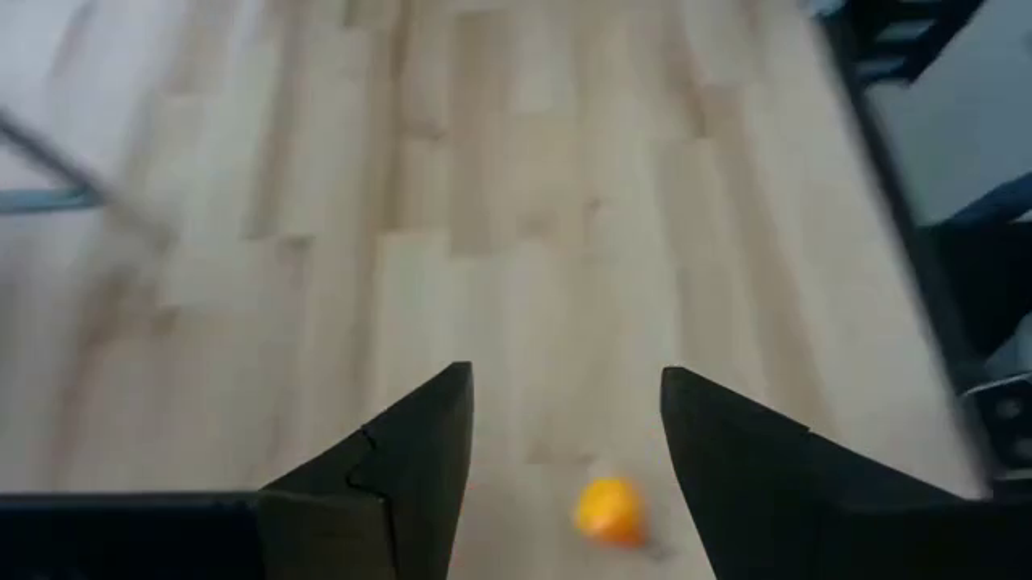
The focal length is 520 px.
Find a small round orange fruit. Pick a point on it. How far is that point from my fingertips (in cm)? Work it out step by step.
Where the fingertips would meet: pixel (569, 385), depth ≈ 11.0 cm
Small round orange fruit: pixel (610, 509), depth ≈ 23.6 cm
Ahead = object depth - fingertip depth = 23.6 - 11.0 = 12.6 cm
Right of the fingertips ≈ 3.1 cm
Down from the fingertips ≈ 7.9 cm
Total distance = √(ahead² + right² + down²) = √(12.6² + 3.1² + 7.9²) = 15.2 cm
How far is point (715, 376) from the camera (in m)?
0.287
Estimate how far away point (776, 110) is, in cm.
35.9
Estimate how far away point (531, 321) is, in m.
0.302
